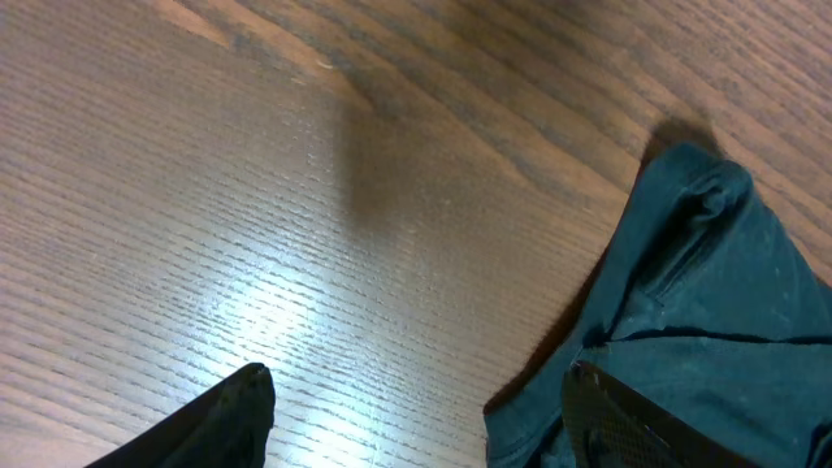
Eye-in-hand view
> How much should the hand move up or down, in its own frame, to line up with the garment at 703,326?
6.2 centimeters down.
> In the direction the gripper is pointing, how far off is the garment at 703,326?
9.9 centimeters.
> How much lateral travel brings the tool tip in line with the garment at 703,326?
14.5 centimeters to the right.
